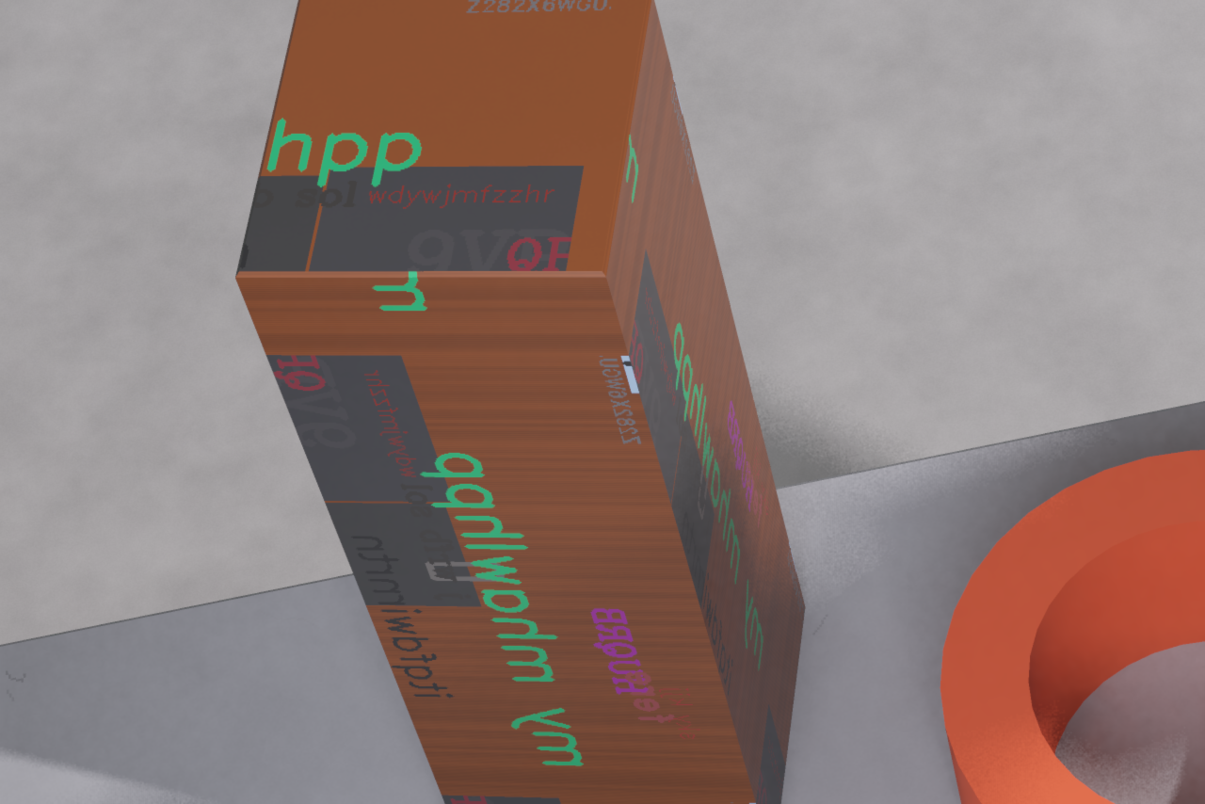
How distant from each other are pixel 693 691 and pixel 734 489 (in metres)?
0.044

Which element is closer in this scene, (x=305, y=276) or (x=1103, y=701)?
(x=305, y=276)

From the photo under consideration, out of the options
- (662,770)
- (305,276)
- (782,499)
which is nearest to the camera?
(305,276)

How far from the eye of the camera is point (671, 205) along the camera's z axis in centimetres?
82.8

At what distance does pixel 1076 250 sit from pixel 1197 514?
1105mm

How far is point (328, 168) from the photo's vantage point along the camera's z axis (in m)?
0.796

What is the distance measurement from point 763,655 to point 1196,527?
9.8 centimetres

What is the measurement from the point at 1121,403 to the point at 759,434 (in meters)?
1.058

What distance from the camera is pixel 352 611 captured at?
1.002 m

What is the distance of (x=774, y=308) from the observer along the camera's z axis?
6.650ft

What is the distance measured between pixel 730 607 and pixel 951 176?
118.6 centimetres

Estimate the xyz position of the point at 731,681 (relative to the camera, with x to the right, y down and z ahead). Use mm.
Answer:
(27, 59, 890)

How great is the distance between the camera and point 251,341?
207.2cm

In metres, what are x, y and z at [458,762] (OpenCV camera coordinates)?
(-0.031, 0.078, 0.921)

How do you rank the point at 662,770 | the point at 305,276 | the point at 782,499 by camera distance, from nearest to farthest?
the point at 305,276 < the point at 662,770 < the point at 782,499

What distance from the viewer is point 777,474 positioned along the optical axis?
196.9 cm

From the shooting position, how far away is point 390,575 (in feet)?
2.831

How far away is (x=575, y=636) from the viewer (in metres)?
0.873

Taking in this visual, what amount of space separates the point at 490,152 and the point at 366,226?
0.027 m

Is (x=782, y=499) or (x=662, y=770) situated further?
(x=782, y=499)

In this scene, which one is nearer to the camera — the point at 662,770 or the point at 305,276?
the point at 305,276

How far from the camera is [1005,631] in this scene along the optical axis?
2.984 ft

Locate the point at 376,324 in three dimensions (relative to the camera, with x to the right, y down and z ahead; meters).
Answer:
(-0.042, -0.015, 0.792)
